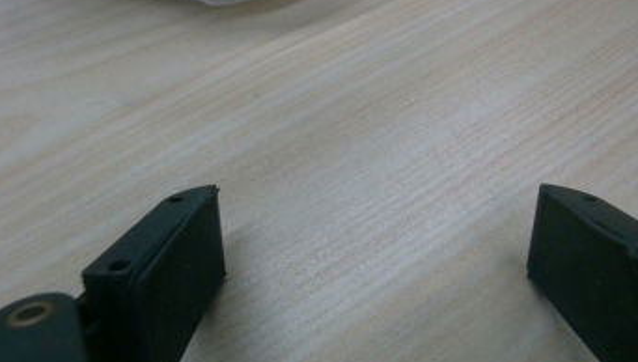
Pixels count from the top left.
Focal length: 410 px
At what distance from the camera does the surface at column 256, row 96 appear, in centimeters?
13cm.
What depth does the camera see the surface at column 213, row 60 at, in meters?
0.14m.
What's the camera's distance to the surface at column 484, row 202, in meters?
0.11m.
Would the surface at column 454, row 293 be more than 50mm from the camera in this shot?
Yes.
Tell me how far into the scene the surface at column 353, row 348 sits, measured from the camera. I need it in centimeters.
9cm.
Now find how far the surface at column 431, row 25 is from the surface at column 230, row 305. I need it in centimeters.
12cm.
